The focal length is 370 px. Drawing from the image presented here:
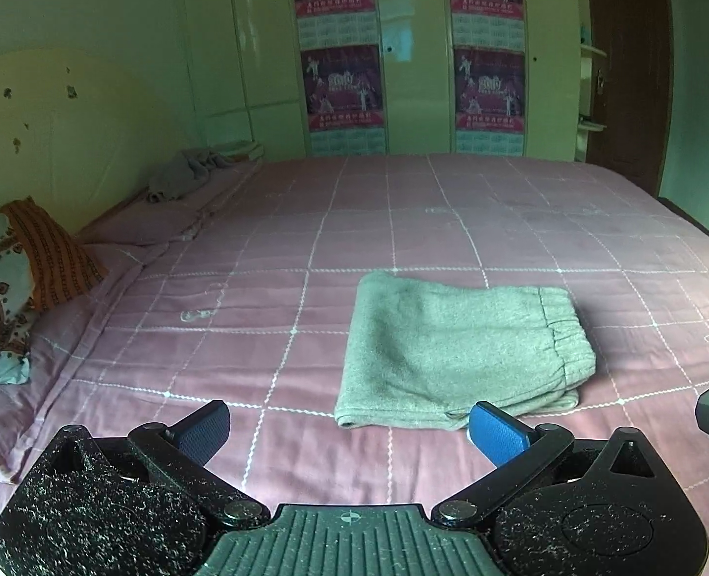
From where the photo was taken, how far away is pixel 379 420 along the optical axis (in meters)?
0.376

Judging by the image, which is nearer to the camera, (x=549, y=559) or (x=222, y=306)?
(x=549, y=559)

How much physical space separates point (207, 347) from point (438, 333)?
0.349 meters

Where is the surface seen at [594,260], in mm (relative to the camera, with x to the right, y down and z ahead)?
(487, -67, 632)

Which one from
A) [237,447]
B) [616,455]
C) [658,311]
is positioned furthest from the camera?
[658,311]

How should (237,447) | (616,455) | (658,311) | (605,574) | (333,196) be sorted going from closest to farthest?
(605,574), (616,455), (237,447), (658,311), (333,196)

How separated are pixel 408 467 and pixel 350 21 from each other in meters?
1.957

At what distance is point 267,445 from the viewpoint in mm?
379

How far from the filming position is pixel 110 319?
2.054ft

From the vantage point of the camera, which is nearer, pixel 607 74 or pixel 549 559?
pixel 549 559

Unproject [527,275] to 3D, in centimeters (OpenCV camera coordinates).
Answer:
(31.0, -2.8, 60.8)

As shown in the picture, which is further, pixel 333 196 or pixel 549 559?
pixel 333 196

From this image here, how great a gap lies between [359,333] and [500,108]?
1811mm

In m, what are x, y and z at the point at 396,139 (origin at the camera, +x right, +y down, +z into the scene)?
(0.223, -0.806, 1.861)

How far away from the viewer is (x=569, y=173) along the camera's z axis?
1154mm

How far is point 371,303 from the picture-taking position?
50.9 centimetres

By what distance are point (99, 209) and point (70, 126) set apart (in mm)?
329

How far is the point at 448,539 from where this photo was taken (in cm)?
5.1

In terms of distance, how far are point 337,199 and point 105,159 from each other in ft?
2.925

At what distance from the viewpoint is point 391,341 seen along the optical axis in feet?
1.513

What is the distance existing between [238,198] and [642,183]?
3.111 metres

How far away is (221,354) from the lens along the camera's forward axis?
52.1cm

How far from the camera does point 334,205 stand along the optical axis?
3.080 feet
